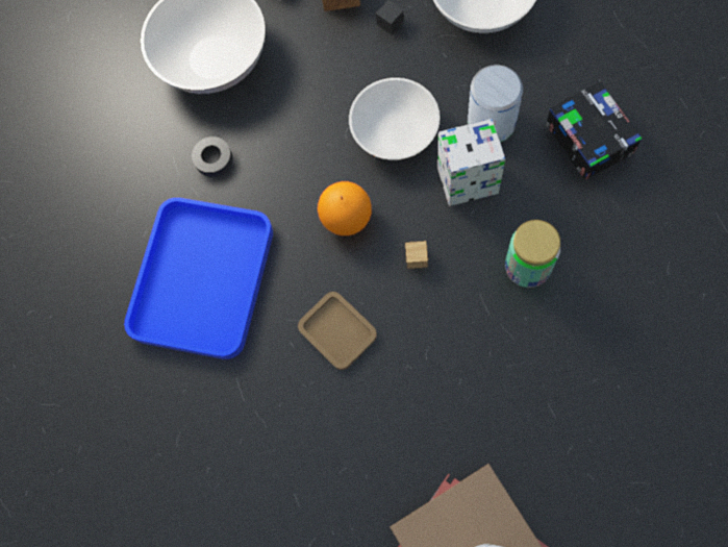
> How far off is pixel x=645, y=381 from whoever took this picture? [feet]
3.7
> What's the distance to the tray near x=200, y=278 from the camera position? [feet]
4.0
> Pixel x=175, y=332 from the tray near x=200, y=278, distance? [feet]
0.3
